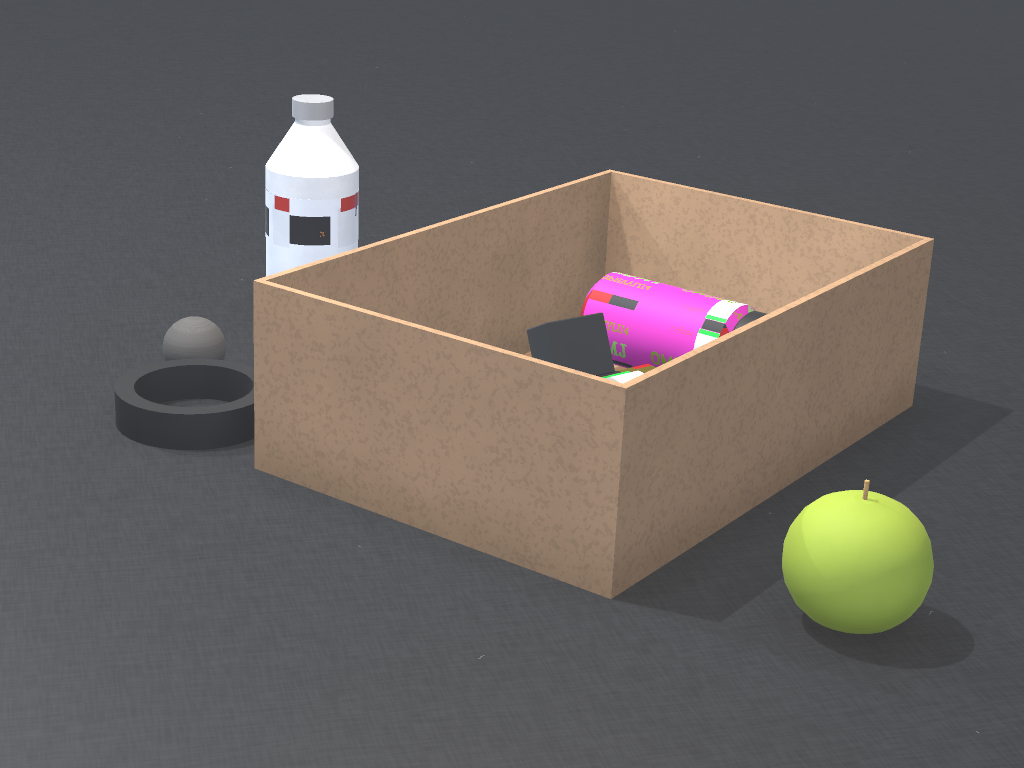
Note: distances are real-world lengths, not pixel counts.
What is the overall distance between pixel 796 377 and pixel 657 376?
0.170 m

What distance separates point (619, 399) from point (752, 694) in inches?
6.39

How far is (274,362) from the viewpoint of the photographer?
106.7 cm

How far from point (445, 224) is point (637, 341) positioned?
15.1 cm

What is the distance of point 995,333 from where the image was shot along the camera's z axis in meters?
1.407

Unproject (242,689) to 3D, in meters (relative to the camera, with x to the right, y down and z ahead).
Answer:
(-0.128, 0.145, 0.858)

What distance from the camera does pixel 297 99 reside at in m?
1.315

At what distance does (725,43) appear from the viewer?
257.5cm

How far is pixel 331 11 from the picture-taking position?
2.685m

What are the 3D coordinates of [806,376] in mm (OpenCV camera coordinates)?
(178, -5, 1095)

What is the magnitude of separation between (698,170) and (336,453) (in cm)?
89.6

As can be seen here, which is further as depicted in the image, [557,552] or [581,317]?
[581,317]

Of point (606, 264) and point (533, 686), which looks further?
point (606, 264)

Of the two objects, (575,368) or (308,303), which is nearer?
(308,303)

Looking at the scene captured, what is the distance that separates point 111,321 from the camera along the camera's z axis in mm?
1343

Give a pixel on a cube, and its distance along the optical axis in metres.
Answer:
(574, 344), 1.143 metres

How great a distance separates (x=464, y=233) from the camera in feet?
3.971

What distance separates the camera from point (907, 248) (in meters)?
1.184
